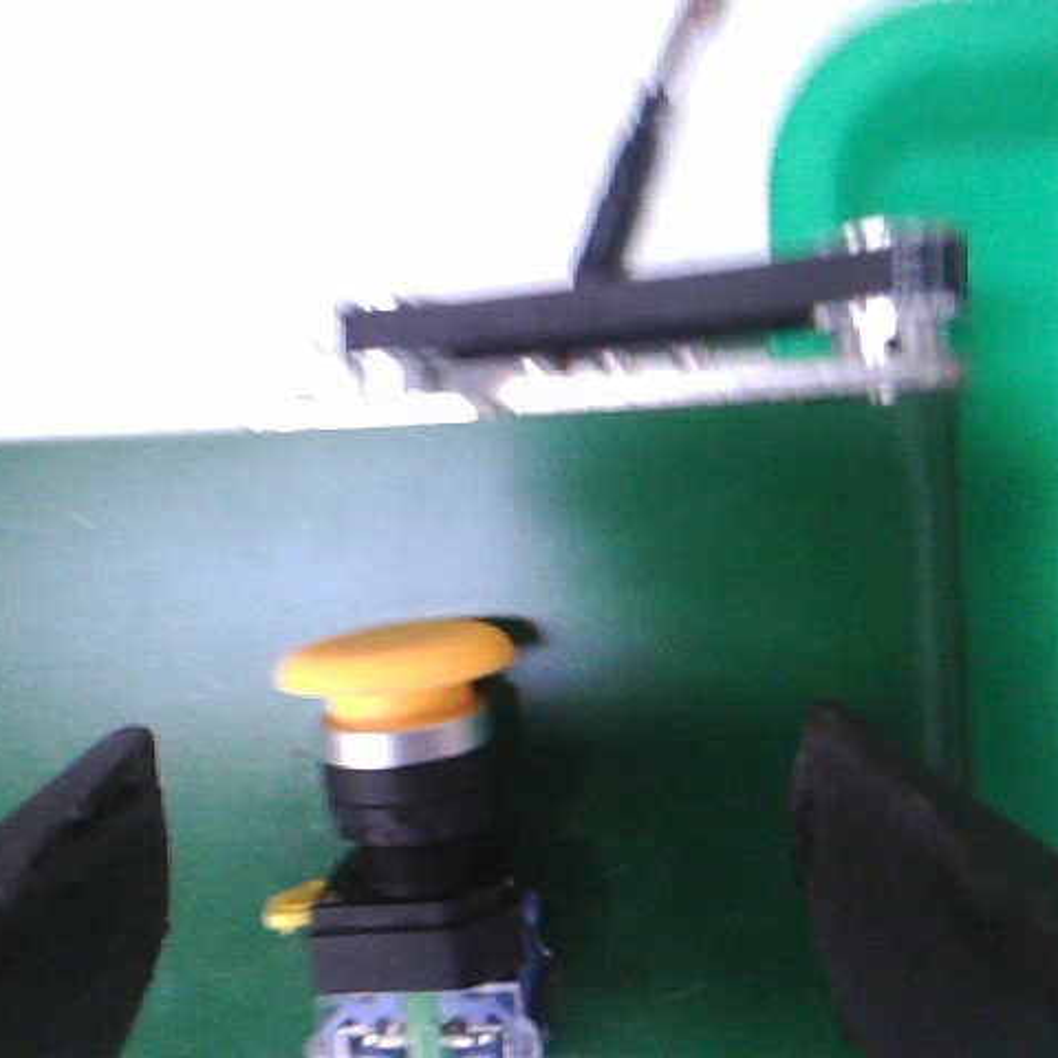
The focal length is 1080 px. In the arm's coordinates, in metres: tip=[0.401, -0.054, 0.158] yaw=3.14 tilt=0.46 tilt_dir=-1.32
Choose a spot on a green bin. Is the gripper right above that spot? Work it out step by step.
Green bin: pixel (1052, 265)
Where the gripper would land: (548, 719)
Offset right in the picture ≈ 0.108 m
Offset up in the picture ≈ 0.090 m
Picture right, in the arm's axes = (cos(yaw), sin(yaw)) = (cos(3.14), sin(3.14)) = (-1.000, 0.002)
Picture up, in the arm's axes = (-sin(yaw), cos(yaw)) = (-0.002, -1.000)
Move = offset right × picture right + offset up × picture up = 0.108 × (-1.000, 0.002) + 0.090 × (-0.002, -1.000) = (-0.108, -0.090) m
Goal = tip + move = (0.401, -0.054) + (-0.108, -0.090) = (0.293, -0.144) m
Distance to move = √((-0.108)² + (-0.090)²) = 0.141 m
Lined up (within 0.02 m)? 0.141 ≥ 0.02, so no
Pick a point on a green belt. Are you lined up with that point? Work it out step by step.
Green belt: pixel (38, 596)
Where the gripper would land: (548, 719)
Offset right in the picture ≈ -0.093 m
Offset up in the picture ≈ 0.024 m
Picture right, in the arm's axes = (cos(yaw), sin(yaw)) = (cos(3.14), sin(3.14)) = (-1.000, 0.002)
Picture up, in the arm's axes = (-sin(yaw), cos(yaw)) = (-0.002, -1.000)
Move = offset right × picture right + offset up × picture up = -0.093 × (-1.000, 0.002) + 0.024 × (-0.002, -1.000) = (0.093, -0.024) m
Goal = tip + move = (0.401, -0.054) + (0.093, -0.024) = (0.494, -0.078) m
Distance to move = √(0.093² + (-0.024)²) = 0.096 m
Lined up (within 0.02 m)? 0.096 ≥ 0.02, so no
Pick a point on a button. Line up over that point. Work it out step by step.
Button: pixel (413, 849)
Where the gripper would land: (548, 719)
Offset right in the picture ≈ -0.020 m
Offset up in the picture ≈ -0.017 m
Picture right, in the arm's axes = (cos(yaw), sin(yaw)) = (cos(3.14), sin(3.14)) = (-1.000, 0.002)
Picture up, in the arm's axes = (-sin(yaw), cos(yaw)) = (-0.002, -1.000)
Move = offset right × picture right + offset up × picture up = -0.020 × (-1.000, 0.002) + (-0.017) × (-0.002, -1.000) = (0.020, 0.017) m
Goal = tip + move = (0.401, -0.054) + (0.020, 0.017) = (0.421, -0.037) m
Distance to move = √(0.020² + 0.017²) = 0.026 m
Lined up to begin with (within 0.02 m)? 0.026 ≥ 0.02, so no
